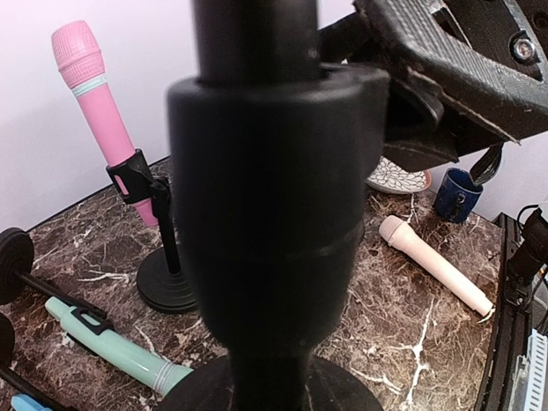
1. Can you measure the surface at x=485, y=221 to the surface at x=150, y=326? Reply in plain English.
A straight line from the surface at x=485, y=221 to the surface at x=150, y=326 would be 0.696m long.
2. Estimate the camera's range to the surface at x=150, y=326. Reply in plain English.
The surface at x=150, y=326 lies at roughly 0.332m from the camera.
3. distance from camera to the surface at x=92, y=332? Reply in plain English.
From the lens, the surface at x=92, y=332 is about 0.257m away.
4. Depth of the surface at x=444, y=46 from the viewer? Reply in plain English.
The camera sees the surface at x=444, y=46 at a depth of 0.041m.
